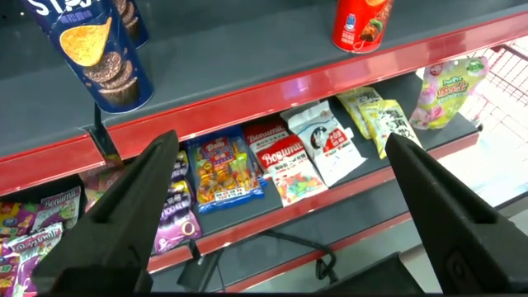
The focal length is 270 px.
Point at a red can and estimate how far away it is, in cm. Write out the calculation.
Position in the image: (361, 16)
Endpoints: (335, 20), (384, 28)
Size in the image = √((384 − 335)² + (28 − 20)²) = 50 px
True size ≈ 6.1 cm
Depth = focal length × true size ÷ size in the image = 270 × 6.1 ÷ 50 = 32.9 cm
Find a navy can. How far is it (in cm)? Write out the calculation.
Position in the image: (81, 24)
Endpoints: (67, 63), (123, 23)
Size in the image = √((123 − 67)² + (63 − 23)²) = 69 px
True size ≈ 6.4 cm
Depth = focal length × true size ÷ size in the image = 270 × 6.4 ÷ 69 = 25.0 cm
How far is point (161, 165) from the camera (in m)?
0.104
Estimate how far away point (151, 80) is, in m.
0.338
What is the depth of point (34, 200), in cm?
68.9
